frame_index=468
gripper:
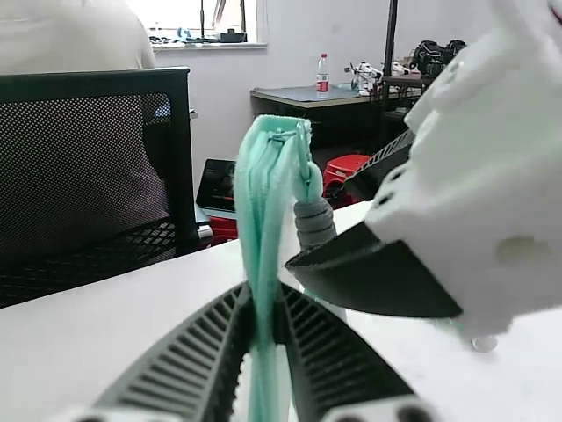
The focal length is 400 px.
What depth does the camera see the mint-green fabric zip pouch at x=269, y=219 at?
12.7 cm
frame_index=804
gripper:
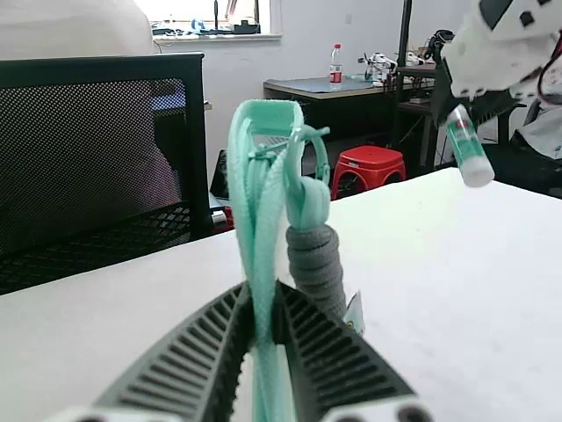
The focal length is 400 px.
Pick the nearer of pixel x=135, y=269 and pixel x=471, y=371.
Pixel x=471, y=371
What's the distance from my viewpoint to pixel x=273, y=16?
261.6 cm
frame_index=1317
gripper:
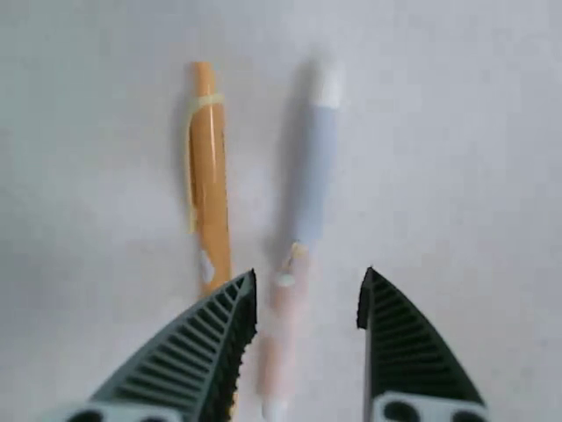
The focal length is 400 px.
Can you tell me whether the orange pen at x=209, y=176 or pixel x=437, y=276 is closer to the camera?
The orange pen at x=209, y=176
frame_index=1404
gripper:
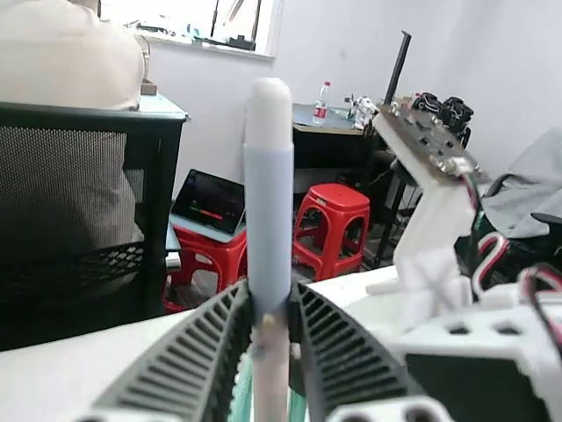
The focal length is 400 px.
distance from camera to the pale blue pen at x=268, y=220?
11.5 cm
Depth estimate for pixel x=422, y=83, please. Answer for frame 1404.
313.5 cm
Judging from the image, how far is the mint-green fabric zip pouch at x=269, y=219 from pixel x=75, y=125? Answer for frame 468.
56.7 cm
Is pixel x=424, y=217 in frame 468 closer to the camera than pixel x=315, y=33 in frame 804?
Yes
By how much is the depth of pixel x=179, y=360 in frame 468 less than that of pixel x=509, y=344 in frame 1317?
8.5 cm
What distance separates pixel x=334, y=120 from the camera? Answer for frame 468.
261.3 cm
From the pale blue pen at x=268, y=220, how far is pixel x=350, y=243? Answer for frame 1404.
212.2 cm
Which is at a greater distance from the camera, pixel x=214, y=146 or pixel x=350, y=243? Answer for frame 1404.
Pixel x=214, y=146
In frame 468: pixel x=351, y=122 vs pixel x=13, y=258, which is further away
Pixel x=351, y=122
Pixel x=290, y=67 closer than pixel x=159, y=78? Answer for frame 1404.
No
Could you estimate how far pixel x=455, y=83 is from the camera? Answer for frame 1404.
294.2 cm
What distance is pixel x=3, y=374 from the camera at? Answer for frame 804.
32.6 cm
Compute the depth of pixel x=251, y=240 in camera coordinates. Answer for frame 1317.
16.0 cm
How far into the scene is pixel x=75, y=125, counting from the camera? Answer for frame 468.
59.0 cm
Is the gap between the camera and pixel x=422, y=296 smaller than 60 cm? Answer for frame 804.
Yes
